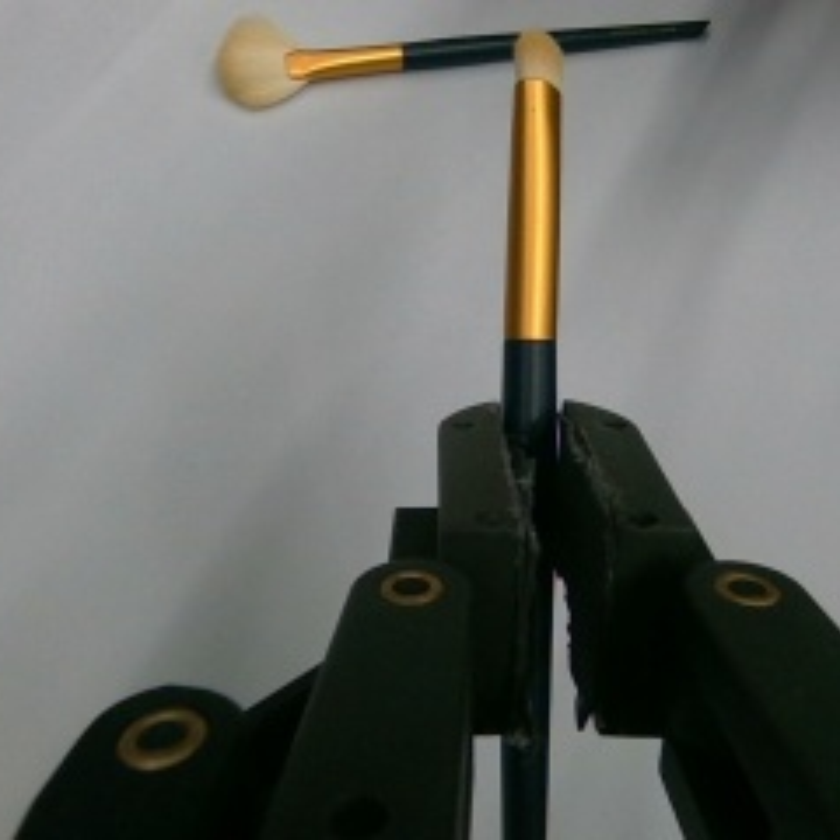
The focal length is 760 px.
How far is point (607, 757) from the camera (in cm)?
18.1
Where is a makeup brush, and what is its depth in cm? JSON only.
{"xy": [267, 68], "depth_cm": 22.6}
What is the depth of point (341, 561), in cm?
18.9
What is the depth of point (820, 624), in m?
0.065
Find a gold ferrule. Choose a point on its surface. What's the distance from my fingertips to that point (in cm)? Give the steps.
Where the fingertips would meet: pixel (530, 470), depth ≈ 11.4 cm
Gold ferrule: pixel (533, 106), depth ≈ 8.8 cm
Ahead = object depth - fingertip depth = 8.8 - 11.4 = -2.6 cm
Right of the fingertips ≈ -0.2 cm
Down from the fingertips ≈ -4.4 cm
Total distance = sqrt(ahead^2 + right^2 + down^2) = sqrt((-2.6)^2 + (-0.2)^2 + (-4.4)^2) = 5.1 cm
